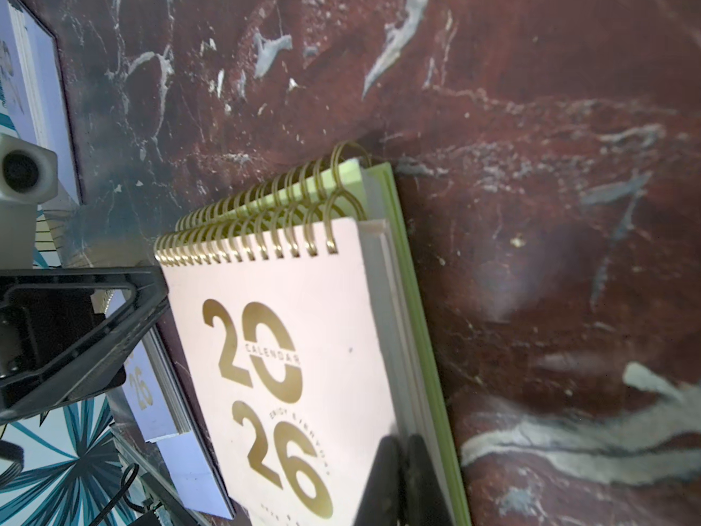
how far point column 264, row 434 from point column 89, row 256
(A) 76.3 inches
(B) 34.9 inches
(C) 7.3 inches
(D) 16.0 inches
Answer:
D
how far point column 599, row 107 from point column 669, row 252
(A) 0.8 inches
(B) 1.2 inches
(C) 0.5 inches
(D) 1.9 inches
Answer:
B
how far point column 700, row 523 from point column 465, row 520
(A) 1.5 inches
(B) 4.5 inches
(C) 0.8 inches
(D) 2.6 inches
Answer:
D
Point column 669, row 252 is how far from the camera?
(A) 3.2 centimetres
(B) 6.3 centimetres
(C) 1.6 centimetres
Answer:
B
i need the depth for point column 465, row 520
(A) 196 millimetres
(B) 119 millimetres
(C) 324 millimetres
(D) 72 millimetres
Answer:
B
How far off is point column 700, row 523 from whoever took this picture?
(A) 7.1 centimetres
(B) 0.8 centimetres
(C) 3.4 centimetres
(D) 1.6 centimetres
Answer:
A
